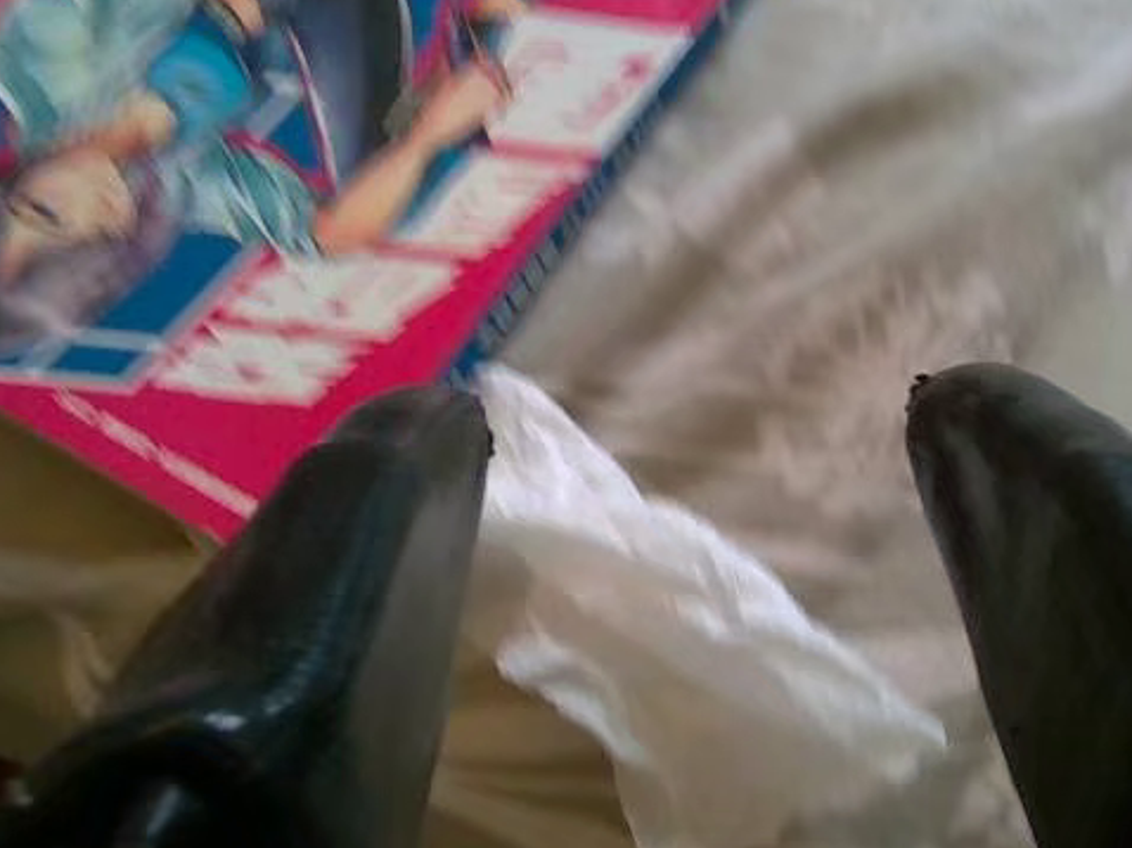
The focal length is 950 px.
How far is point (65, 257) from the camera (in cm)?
19.0
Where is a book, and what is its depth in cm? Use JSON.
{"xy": [268, 136], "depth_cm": 20.5}
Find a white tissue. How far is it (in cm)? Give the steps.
Position in the image: (742, 726)
Edges: (569, 719), (728, 540)
Span in pixels = sqrt((728 - 569)^2 + (719 - 540)^2) = 239 px
True span ≈ 4.2 cm
Distance from the camera = focal length * true span / span in pixels = 950 * 4.2 / 239 = 16.7 cm
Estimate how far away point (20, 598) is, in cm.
18.8
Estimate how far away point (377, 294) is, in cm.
19.1
